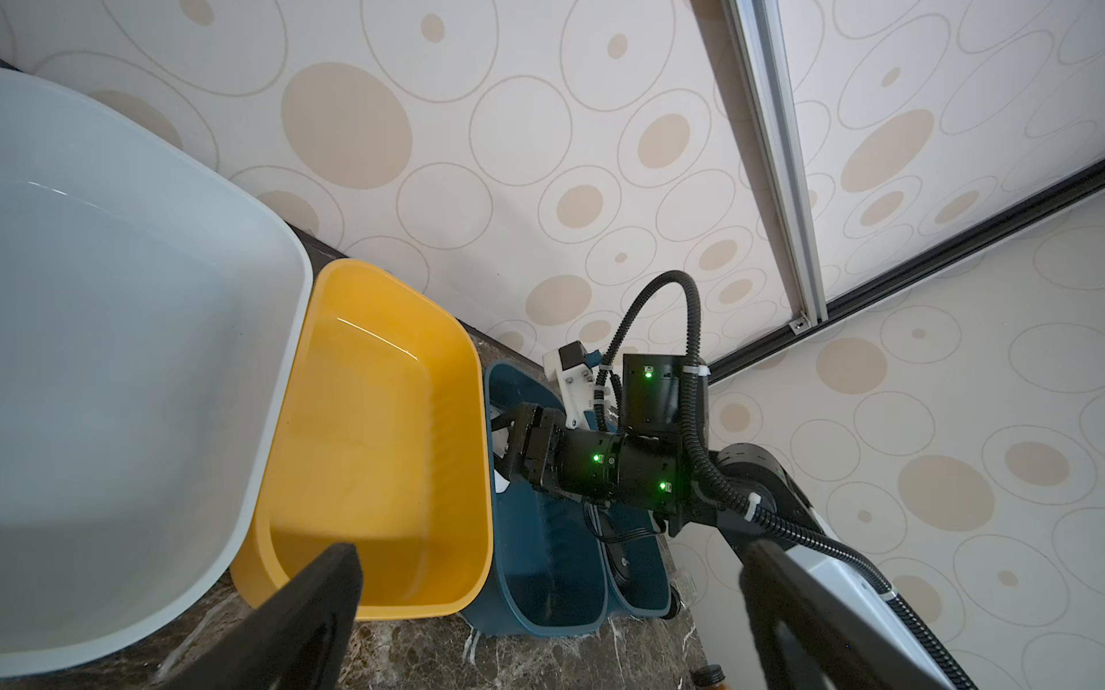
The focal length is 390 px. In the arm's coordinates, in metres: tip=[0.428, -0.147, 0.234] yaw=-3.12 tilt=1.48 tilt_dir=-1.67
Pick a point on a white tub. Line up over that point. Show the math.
White tub: pixel (155, 274)
Spot straight below the gripper: below the picture
Gap right in the picture ≈ -0.146 m
Gap up in the picture ≈ 0.180 m
Picture right, in the arm's axes = (cos(yaw), sin(yaw)) = (cos(-3.12), sin(-3.12)) = (-1.000, -0.022)
Picture up, in the arm's axes = (-sin(yaw), cos(yaw)) = (0.022, -1.000)
Move = gap right × picture right + gap up × picture up = -0.146 × (-1.000, -0.022) + 0.180 × (0.022, -1.000) = (0.150, -0.177) m
New position = tip + move = (0.428, -0.147) + (0.150, -0.177) = (0.578, -0.324) m
Distance to move = √(0.150² + (-0.177)²) = 0.232 m
Lined up to begin with (within 0.02 m)? 0.232 ≥ 0.02, so no
